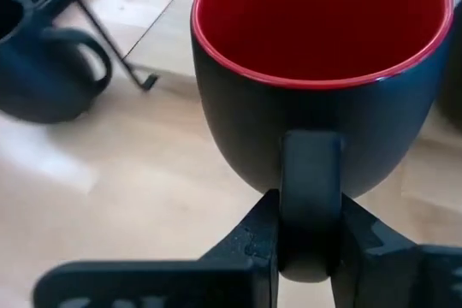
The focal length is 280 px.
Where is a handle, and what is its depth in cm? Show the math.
Position in the image: (310, 208)
Endpoints: (308, 282), (312, 131)
Apparent size = sqrt((312 - 308)^2 + (282 - 131)^2) = 151 px
Physical size: about 4.6 cm
Depth = focal length * physical size / apparent size = 280 * 4.6 / 151 = 8.5 cm
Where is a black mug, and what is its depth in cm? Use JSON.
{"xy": [50, 88], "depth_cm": 27.5}
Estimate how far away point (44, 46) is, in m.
0.258
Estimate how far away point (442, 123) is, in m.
0.230
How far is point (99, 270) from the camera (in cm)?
3.6
